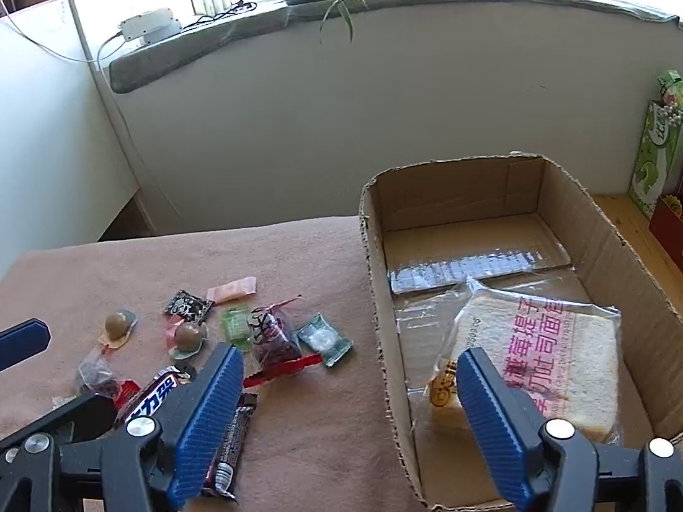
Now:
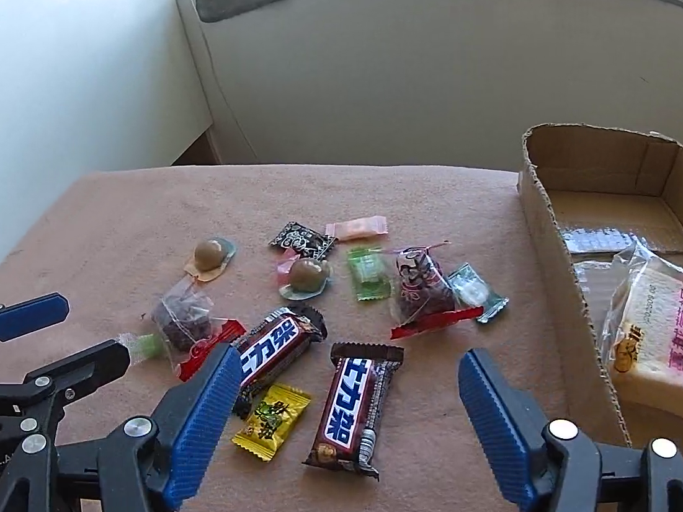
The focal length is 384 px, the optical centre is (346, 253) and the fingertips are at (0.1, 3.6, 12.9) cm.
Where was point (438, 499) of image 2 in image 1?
out of view
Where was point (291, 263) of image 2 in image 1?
[176, 327]
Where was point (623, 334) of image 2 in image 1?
[440, 370]
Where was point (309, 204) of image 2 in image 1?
[196, 271]
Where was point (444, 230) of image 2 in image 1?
[304, 283]
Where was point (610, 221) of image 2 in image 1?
[471, 249]
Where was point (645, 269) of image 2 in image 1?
[471, 302]
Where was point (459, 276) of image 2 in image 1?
[311, 325]
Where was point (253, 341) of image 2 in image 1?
[144, 396]
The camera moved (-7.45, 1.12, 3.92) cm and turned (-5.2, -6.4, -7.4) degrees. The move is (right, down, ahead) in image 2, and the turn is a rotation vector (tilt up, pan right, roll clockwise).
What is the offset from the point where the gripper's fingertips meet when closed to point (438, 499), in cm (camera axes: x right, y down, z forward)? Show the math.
Same point in image 1: out of view, so can't triangulate
Depth ≈ 15.2 cm
Right of the camera ≈ 4.4 cm
Down from the camera ≈ 11.8 cm
From the fingertips = (right, down, depth) - fingertips = (4.4, 11.8, 15.2) - (0.1, 3.6, 12.9) = (4.3, 8.2, 2.3) cm
Would closing now pinch that exact spot? no
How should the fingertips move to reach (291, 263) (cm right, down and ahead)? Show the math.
Same point in image 1: (176, 327)
Lens distortion: too large to triangulate
Depth ≈ 27.4 cm
Right of the camera = (x - centre x) × depth / focal length = (291 - 346) × 27.4 / 384 = -3.9 cm
Down from the camera = (y - centre y) × depth / focal length = (263 - 253) × 27.4 / 384 = 0.7 cm
From the fingertips = (right, down, depth) - fingertips = (-3.9, 0.7, 27.4) - (0.1, 3.6, 12.9) = (-4.0, -2.9, 14.5) cm
Would closing now pinch that exact spot? no
